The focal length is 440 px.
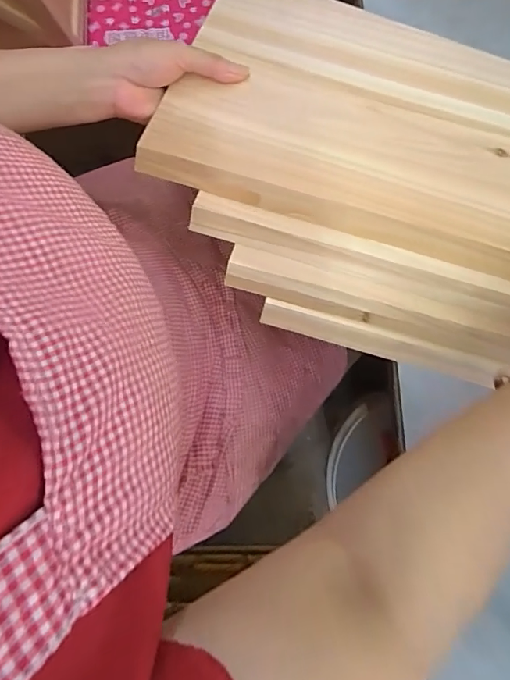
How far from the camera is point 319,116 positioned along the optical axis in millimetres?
355

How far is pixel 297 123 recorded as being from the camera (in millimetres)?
355

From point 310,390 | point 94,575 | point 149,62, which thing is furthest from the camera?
point 310,390

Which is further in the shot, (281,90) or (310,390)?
(310,390)

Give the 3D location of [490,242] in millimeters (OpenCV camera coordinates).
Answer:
(197, -86, 341)

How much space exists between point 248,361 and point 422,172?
0.926 ft

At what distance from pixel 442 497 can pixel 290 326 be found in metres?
0.189

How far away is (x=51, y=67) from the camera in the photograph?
12.78 inches

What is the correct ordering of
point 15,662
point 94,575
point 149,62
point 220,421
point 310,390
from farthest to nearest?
point 310,390 → point 220,421 → point 149,62 → point 94,575 → point 15,662

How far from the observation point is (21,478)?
6.45 inches

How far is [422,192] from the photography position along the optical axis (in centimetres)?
34.7

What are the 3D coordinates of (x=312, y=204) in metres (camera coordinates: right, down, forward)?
(0.052, -0.124, 0.361)

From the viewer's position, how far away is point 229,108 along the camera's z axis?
0.362 m

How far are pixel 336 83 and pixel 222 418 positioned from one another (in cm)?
35.0

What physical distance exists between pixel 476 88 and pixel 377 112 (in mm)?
96

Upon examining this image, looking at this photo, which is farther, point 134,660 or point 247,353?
point 247,353

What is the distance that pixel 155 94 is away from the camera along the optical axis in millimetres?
358

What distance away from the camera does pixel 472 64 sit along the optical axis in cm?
34.0

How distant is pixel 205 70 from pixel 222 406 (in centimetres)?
33.0

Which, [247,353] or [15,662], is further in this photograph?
[247,353]

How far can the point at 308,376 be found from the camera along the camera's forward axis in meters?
0.548

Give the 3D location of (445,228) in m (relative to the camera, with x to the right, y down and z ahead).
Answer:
(0.162, -0.099, 0.346)

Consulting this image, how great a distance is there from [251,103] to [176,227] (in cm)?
20.8
